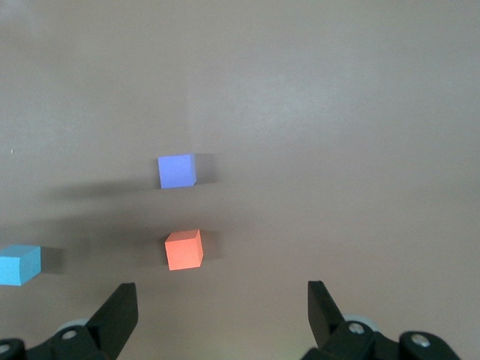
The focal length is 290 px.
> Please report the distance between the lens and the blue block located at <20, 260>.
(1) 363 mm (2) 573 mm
(2)
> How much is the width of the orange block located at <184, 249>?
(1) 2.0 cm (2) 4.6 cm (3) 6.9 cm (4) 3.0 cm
(3)
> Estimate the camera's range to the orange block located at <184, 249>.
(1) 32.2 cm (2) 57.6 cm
(2)
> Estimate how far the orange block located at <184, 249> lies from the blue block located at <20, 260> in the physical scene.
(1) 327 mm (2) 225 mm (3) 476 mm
(1)
